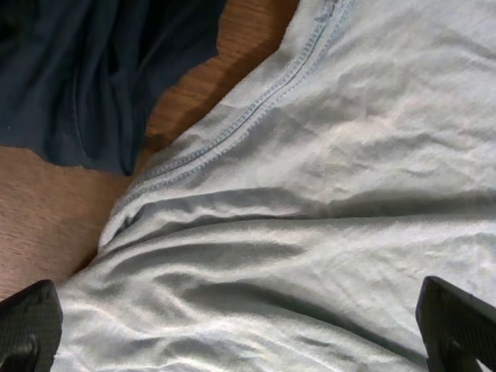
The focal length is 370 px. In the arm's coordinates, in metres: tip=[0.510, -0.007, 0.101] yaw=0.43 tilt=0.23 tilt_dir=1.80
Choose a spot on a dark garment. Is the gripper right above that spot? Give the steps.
Dark garment: pixel (34, 51)
Where the gripper would land: (231, 187)
Gap right in the image ≈ -0.077 m
Gap up in the image ≈ 0.065 m
Image right, in the arm's axes = (cos(yaw), sin(yaw)) = (cos(0.43), sin(0.43)) = (0.909, 0.417)
Image up, in the arm's axes = (-sin(yaw), cos(yaw)) = (-0.417, 0.909)
Move = gap right × image right + gap up × image up = -0.077 × (0.909, 0.417) + 0.065 × (-0.417, 0.909) = (-0.097, 0.027) m
Goal = tip + move = (0.510, -0.007) + (-0.097, 0.027) = (0.413, 0.020) m
Distance to move = √((-0.097)² + 0.027²) = 0.101 m
Lined up (within 0.02 m)? 0.101 ≥ 0.02, so no
